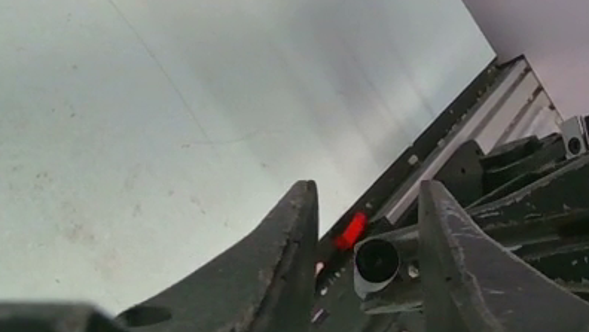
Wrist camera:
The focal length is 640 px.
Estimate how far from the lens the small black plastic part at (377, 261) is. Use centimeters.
It's 17.0 cm away.

